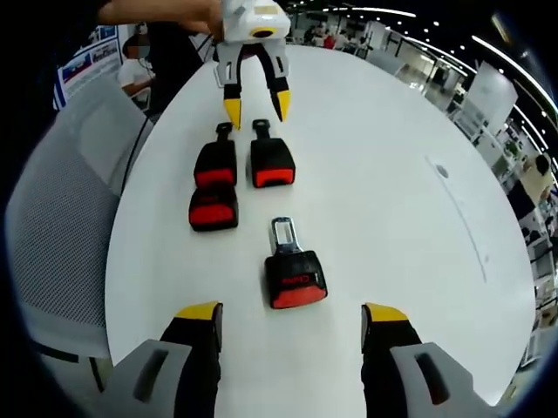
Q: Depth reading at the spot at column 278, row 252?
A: 17 centimetres
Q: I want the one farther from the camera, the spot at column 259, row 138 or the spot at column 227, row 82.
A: the spot at column 259, row 138
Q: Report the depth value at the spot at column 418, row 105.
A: 55 centimetres
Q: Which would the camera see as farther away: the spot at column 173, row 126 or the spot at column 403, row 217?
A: the spot at column 173, row 126
